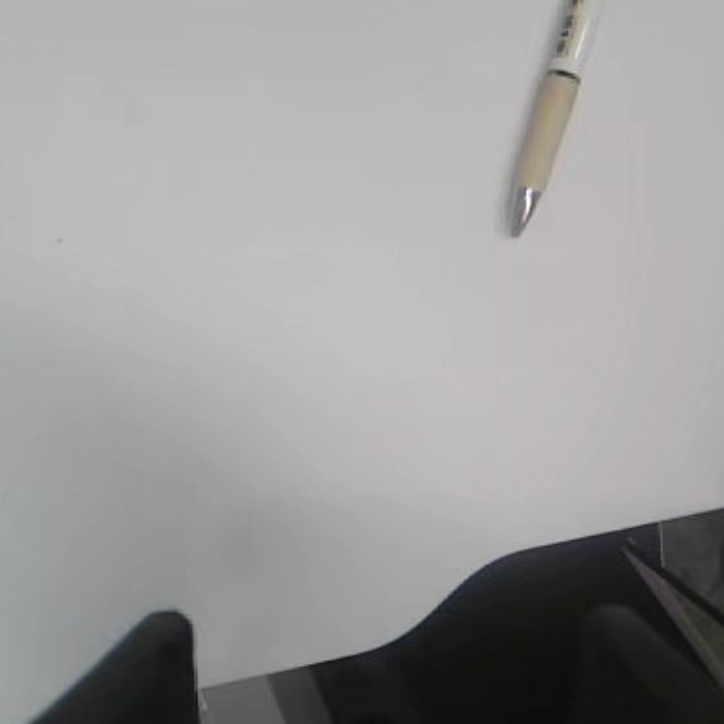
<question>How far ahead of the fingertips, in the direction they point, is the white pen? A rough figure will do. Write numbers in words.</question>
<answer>twenty-three centimetres</answer>
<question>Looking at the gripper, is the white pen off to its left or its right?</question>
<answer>right</answer>
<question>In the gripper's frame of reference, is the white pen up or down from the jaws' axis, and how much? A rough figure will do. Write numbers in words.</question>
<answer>up: seven centimetres</answer>
